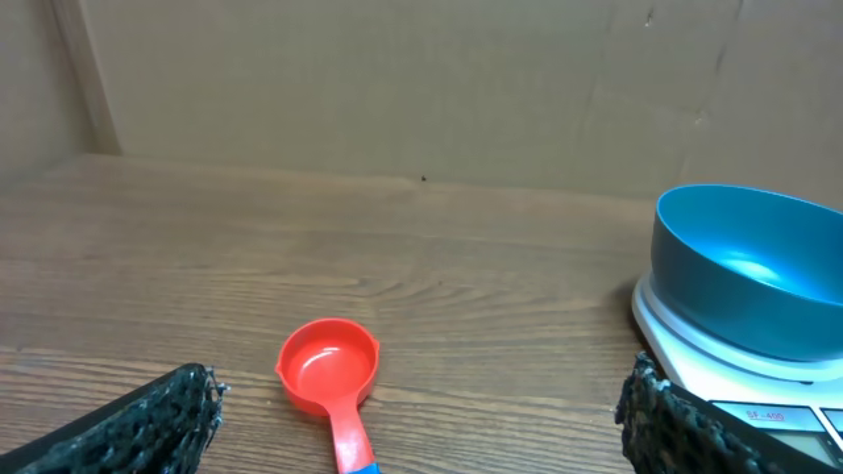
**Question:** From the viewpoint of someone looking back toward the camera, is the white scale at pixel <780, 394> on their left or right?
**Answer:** Left

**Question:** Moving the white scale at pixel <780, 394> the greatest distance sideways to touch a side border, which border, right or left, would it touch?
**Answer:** Left

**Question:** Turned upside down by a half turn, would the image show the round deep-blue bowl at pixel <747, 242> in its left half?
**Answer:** Yes

